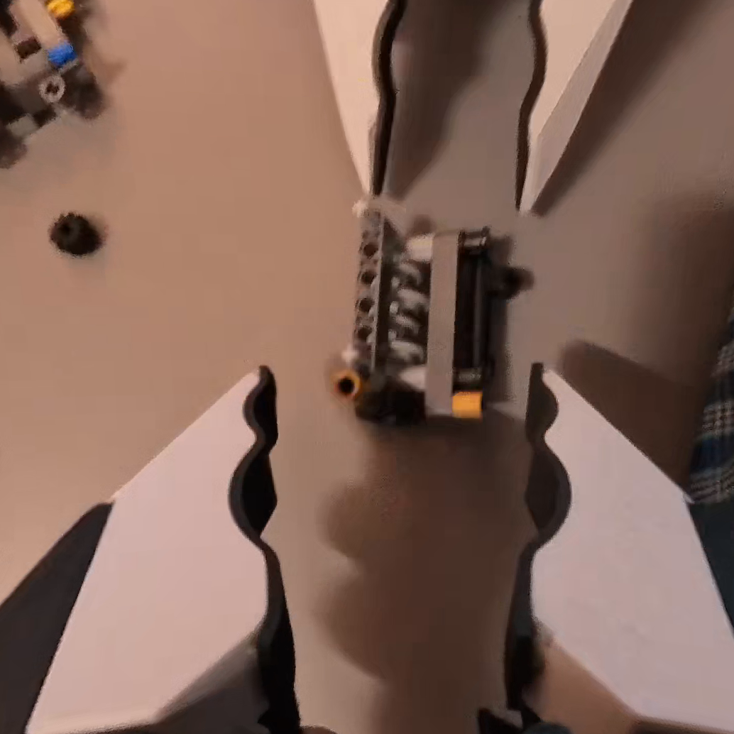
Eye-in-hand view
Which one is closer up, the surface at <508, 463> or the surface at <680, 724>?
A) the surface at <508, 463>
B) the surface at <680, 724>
B) the surface at <680, 724>
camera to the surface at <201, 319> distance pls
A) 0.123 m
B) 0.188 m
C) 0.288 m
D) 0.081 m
B) 0.188 m
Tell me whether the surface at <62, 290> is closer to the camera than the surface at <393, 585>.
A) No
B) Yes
A) No
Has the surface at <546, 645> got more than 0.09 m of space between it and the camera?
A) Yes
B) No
B) No
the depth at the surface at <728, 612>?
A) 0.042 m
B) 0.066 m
B) 0.066 m
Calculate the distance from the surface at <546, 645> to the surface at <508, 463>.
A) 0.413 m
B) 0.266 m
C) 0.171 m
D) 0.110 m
D) 0.110 m
